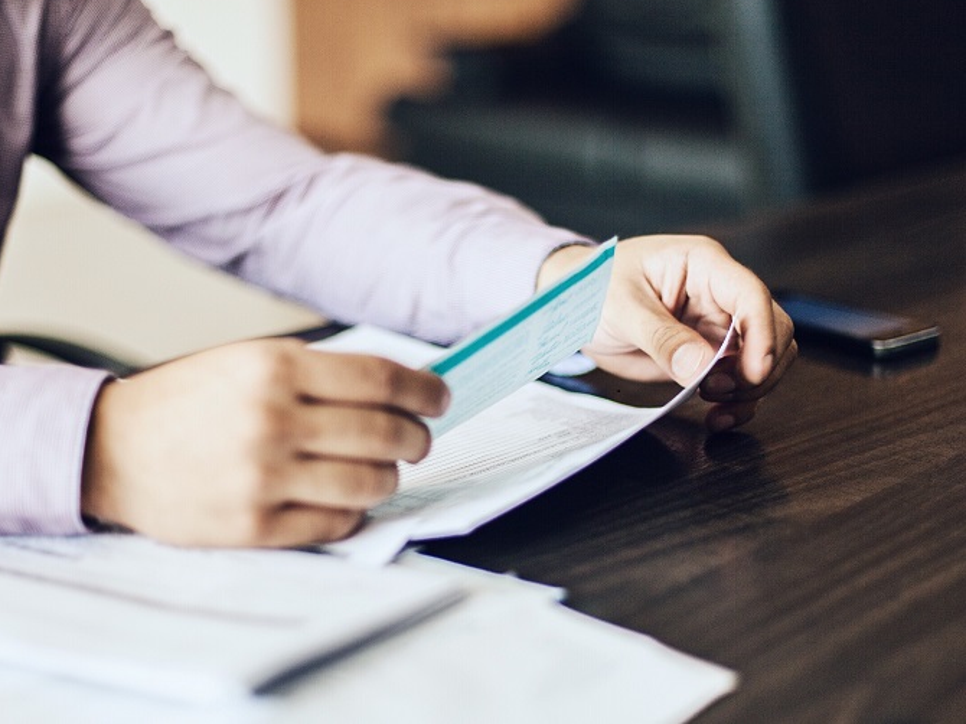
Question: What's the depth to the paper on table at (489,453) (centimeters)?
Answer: roughly 86.0 cm

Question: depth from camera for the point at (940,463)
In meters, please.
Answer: roughly 0.848 m

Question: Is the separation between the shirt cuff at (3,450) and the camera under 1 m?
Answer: yes

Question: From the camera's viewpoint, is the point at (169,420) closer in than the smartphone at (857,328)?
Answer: yes

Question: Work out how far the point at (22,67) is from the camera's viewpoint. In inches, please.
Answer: roughly 44.7 in

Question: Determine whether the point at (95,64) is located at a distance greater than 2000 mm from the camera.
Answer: no

